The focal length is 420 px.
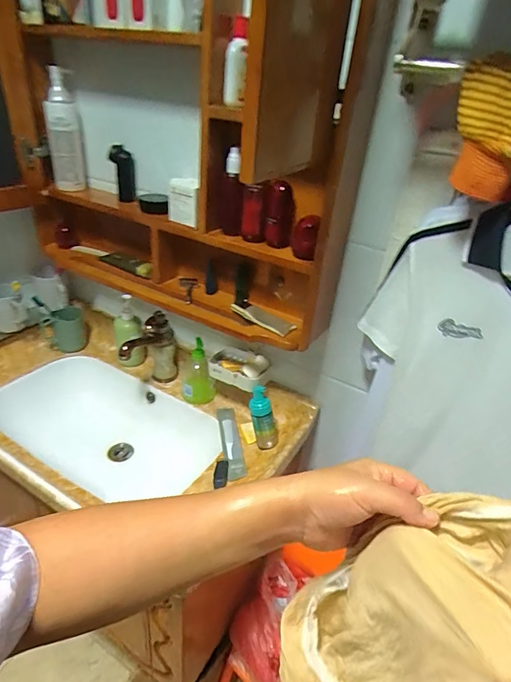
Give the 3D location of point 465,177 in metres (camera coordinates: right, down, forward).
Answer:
(0.249, -0.193, 0.496)

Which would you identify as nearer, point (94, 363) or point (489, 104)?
point (489, 104)

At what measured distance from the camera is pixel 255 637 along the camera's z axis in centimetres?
102.4

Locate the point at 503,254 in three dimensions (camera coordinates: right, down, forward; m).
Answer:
(0.320, -0.111, 0.539)

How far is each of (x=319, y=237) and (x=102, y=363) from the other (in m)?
0.779

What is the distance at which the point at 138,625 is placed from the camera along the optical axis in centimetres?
117.0

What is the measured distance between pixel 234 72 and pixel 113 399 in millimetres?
885

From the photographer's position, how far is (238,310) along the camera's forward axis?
0.880 m

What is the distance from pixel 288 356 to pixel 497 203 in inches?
22.69

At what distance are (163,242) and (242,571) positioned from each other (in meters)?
0.914

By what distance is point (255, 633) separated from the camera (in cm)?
103.2

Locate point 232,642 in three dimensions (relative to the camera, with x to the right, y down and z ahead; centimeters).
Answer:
(-5.9, 78.1, 108.3)

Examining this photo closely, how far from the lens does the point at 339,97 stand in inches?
23.04

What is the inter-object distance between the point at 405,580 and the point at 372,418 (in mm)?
531

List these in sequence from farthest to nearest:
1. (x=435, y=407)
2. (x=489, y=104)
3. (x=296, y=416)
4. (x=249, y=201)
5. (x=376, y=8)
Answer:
(x=296, y=416), (x=249, y=201), (x=435, y=407), (x=376, y=8), (x=489, y=104)

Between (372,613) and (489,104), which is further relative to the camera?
(489,104)

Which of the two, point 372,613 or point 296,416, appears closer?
point 372,613

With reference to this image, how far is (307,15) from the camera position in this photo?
1.616ft

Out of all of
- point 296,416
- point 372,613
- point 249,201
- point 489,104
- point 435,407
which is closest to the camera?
point 372,613

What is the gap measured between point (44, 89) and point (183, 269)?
0.468 m

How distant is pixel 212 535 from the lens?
1.085ft

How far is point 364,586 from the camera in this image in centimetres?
32.4

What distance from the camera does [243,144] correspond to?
438 mm
